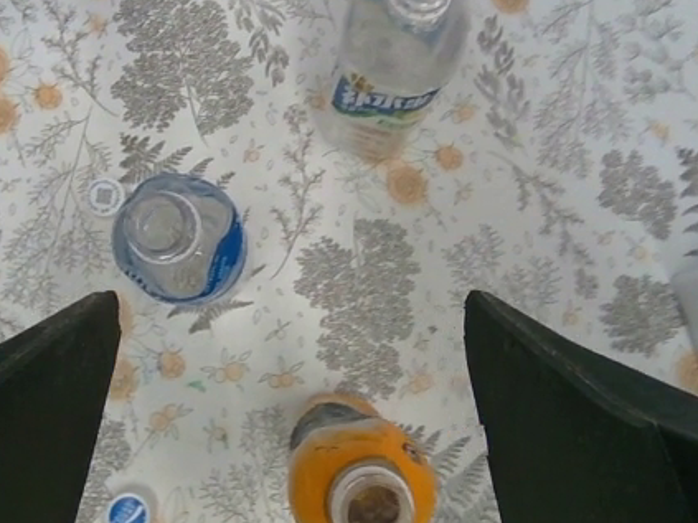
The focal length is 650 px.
1. The orange bottle: which way does the blue label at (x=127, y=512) have to move to get there, right or left? Format: JSON
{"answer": "right"}
2. Would you say the blue label is closer to the viewer than the orange bottle, or farther from the viewer? Format: JSON
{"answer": "farther"}
